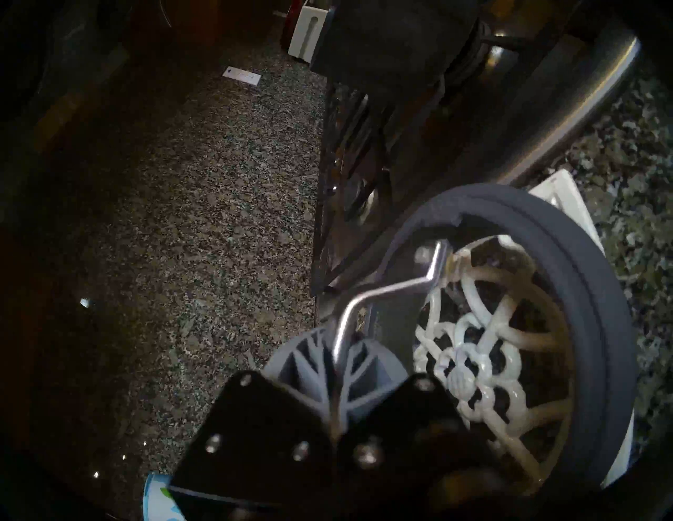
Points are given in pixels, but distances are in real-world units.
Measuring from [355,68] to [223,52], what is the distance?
0.917m

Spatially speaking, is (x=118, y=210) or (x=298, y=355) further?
(x=118, y=210)

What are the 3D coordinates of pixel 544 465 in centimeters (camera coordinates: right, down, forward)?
(8.7, 8.5, 7.9)

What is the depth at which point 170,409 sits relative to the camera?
331 millimetres

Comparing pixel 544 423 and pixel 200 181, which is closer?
pixel 544 423

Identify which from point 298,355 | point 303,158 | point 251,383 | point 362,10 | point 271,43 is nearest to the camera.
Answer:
point 251,383

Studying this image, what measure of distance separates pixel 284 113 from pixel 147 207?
48.2cm

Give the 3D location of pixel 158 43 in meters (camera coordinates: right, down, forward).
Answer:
(-0.572, -0.705, 0.637)

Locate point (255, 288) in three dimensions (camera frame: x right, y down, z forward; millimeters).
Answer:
(-147, 50, 464)

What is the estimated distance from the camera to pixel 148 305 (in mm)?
381

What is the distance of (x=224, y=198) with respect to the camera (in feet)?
1.712

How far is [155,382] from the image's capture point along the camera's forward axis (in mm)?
338

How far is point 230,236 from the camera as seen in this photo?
0.491 m

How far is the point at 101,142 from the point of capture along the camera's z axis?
458mm

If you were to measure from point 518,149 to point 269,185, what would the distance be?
525 millimetres

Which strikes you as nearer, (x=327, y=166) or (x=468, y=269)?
(x=468, y=269)

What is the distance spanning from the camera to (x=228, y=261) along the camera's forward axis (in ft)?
1.533

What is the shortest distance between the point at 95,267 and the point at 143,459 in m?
0.311

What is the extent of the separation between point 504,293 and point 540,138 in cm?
9.3

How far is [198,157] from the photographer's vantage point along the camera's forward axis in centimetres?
54.1

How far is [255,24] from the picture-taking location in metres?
0.948

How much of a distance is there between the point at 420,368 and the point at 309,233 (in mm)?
437

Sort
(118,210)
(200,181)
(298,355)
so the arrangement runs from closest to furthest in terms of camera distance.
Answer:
(298,355)
(118,210)
(200,181)
